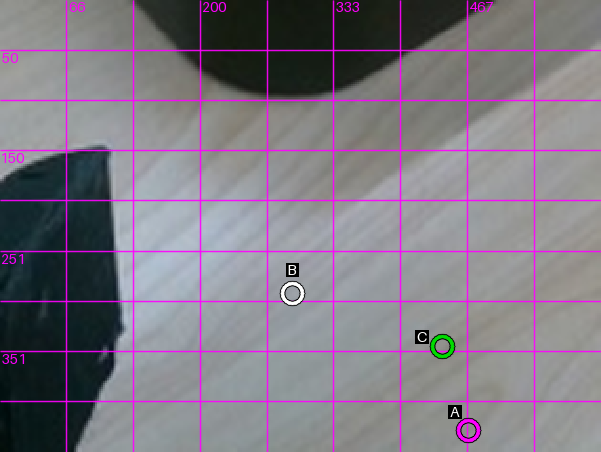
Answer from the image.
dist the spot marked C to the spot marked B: 4.3cm
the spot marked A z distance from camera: 21.1cm
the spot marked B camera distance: 22.7cm
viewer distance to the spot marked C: 22.1cm
